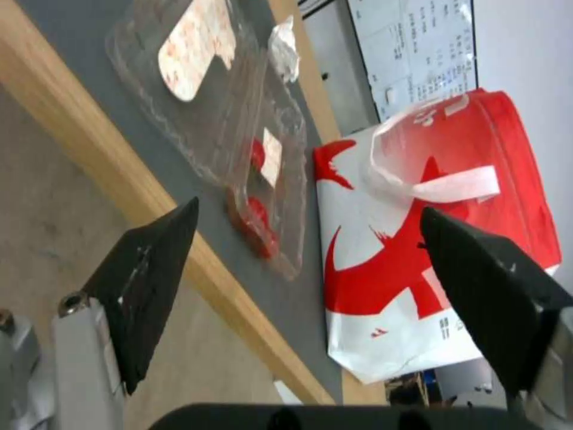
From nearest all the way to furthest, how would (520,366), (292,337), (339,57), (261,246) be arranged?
(520,366), (261,246), (292,337), (339,57)

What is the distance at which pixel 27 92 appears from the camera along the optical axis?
0.465 ft

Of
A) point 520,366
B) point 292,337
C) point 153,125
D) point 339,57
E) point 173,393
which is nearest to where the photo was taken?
point 520,366

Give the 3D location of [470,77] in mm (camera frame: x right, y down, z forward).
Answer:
(1803, -1021, 2820)

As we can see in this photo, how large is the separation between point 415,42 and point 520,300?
10.393 feet

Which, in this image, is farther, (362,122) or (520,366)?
(362,122)

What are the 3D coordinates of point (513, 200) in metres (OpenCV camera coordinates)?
(0.249, -0.014, 0.315)

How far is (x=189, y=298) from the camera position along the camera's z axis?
1.292 meters

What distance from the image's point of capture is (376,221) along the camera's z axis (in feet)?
1.300

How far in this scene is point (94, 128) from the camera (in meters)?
0.159

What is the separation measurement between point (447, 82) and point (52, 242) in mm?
3259

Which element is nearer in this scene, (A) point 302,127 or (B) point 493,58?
(A) point 302,127

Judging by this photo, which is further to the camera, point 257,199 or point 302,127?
point 302,127

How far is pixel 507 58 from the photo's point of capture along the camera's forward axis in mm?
2602

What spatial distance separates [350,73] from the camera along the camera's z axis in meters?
3.289

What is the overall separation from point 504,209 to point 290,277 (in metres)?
0.247

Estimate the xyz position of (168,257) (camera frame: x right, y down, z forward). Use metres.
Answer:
(-0.040, 0.010, 0.098)

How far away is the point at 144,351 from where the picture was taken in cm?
8.4

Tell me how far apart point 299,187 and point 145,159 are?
7.32 inches

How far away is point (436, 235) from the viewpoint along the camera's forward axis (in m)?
0.114

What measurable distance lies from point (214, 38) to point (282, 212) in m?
0.150

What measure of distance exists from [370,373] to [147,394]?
891 mm

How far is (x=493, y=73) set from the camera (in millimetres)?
2687
